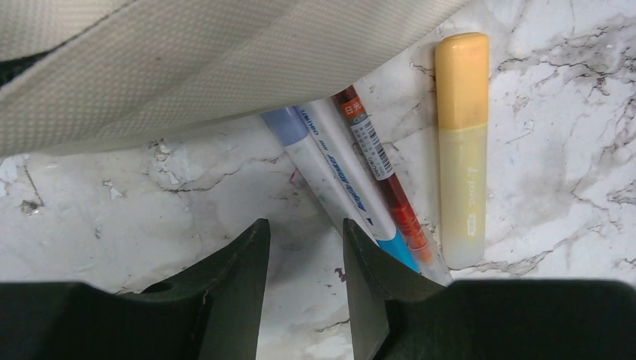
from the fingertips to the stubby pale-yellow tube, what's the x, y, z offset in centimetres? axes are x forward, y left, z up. (-1.1, -6.8, 7.6)
